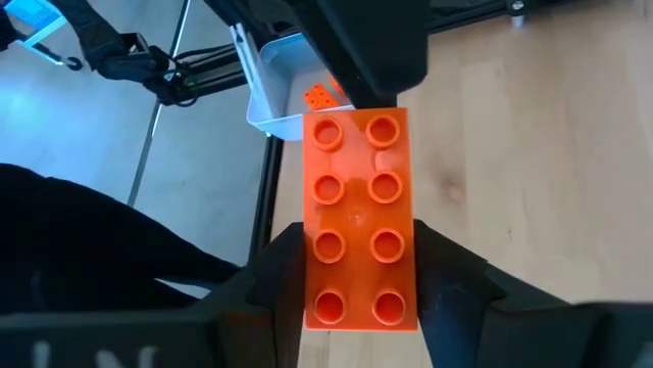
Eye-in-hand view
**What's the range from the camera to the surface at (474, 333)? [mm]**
approximately 64 mm

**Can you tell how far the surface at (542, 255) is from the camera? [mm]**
approximately 285 mm

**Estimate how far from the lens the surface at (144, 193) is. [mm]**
approximately 1961 mm

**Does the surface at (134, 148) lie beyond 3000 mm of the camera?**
no

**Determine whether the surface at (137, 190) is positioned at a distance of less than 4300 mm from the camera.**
yes

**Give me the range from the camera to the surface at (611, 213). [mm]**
approximately 272 mm

